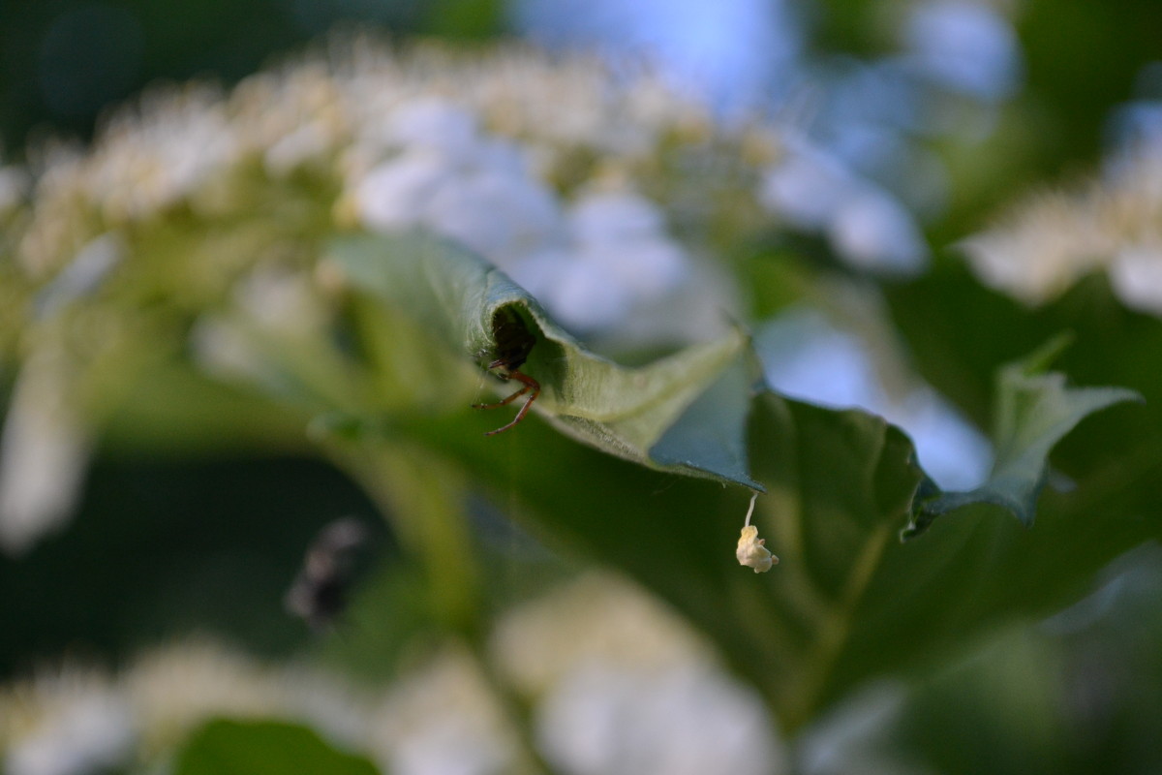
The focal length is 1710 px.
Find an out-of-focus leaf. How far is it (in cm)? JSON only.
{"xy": [564, 361], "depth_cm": 13.0}
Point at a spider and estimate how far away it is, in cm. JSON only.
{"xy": [511, 362], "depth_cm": 13.4}
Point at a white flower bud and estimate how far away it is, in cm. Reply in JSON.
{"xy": [753, 545], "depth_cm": 12.5}
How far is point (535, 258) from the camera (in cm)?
19.0
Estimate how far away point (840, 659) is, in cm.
19.6
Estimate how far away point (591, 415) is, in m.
0.127
